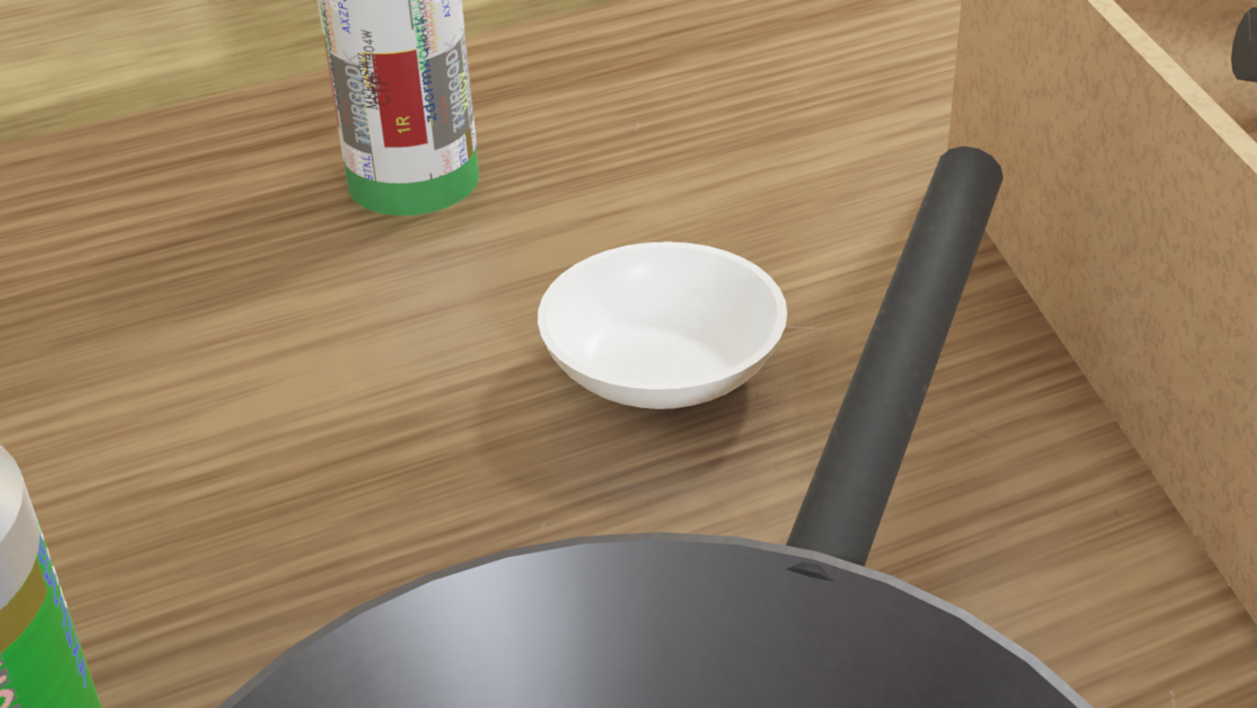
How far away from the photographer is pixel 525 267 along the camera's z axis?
0.623 metres

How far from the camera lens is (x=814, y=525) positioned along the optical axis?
441 millimetres

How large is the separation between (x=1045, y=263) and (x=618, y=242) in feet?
0.522

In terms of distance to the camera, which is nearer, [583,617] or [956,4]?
[583,617]

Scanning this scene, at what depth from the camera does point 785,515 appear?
51.1 cm

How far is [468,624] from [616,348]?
6.38 inches

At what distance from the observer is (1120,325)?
527mm

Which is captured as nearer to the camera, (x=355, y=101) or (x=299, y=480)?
(x=299, y=480)

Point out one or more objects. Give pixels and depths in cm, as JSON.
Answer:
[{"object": "bowl", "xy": [662, 323], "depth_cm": 58.5}]

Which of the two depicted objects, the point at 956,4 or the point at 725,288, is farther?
the point at 956,4

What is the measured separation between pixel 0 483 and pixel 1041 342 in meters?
0.350

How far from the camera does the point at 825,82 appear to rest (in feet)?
2.390

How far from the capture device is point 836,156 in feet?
2.226

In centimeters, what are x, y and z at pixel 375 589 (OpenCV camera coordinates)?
(-7.5, 7.0, 49.2)

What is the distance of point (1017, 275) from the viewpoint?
606mm

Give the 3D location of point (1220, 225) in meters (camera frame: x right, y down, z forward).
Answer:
(0.162, -0.035, 0.455)

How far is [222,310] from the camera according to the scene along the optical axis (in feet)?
1.994

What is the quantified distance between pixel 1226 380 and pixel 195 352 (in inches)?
13.48
